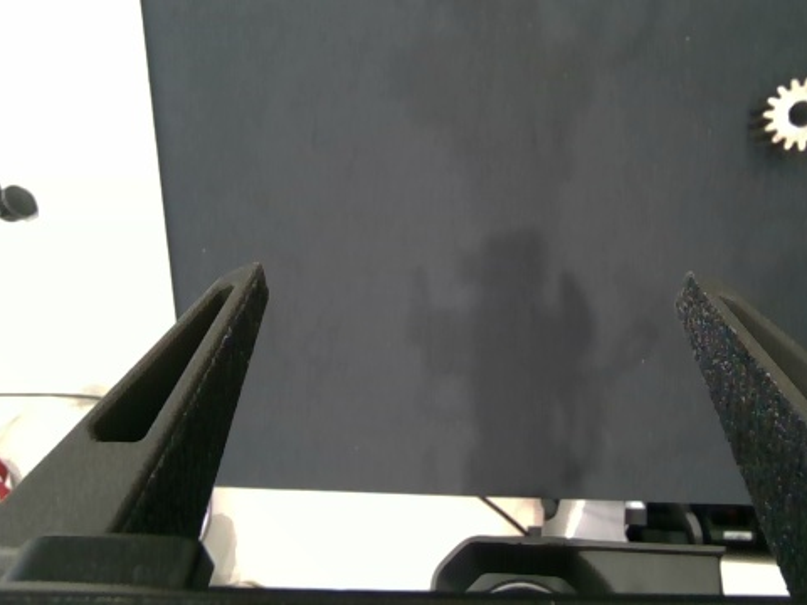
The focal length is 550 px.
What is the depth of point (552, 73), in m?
0.37
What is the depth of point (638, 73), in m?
0.36
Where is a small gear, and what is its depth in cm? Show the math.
Location: (802, 118)
Opposite edges: (798, 79), (806, 147)
Span in the image = √((806 − 798)² + (147 − 79)²) = 68 px
True span ≈ 4.2 cm
Depth = focal length × true span / span in the image = 550 × 4.2 / 68 = 34.0 cm
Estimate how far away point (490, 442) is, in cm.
41.4
